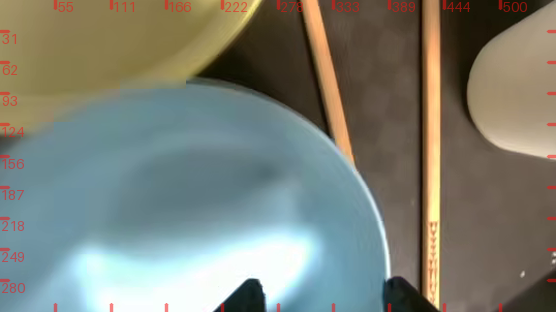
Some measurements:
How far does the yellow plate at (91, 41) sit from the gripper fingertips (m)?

approximately 0.122m

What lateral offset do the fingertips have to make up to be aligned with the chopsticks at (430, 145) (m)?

0.052m right

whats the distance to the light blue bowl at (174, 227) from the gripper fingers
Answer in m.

approximately 0.063m

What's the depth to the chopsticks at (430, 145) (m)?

approximately 0.157m

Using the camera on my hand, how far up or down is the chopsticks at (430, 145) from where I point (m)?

0.016m up

